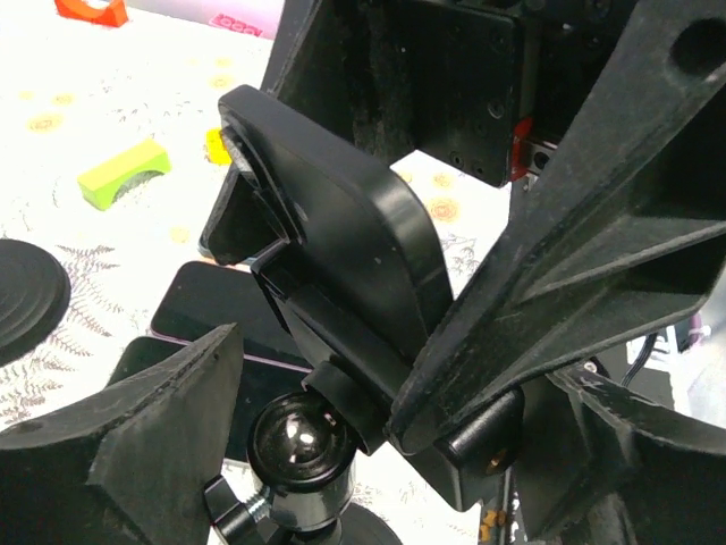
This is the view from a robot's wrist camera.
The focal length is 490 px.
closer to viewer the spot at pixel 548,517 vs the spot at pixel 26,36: the spot at pixel 548,517
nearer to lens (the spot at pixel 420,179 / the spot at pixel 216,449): the spot at pixel 216,449
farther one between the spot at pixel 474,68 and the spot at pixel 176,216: the spot at pixel 176,216
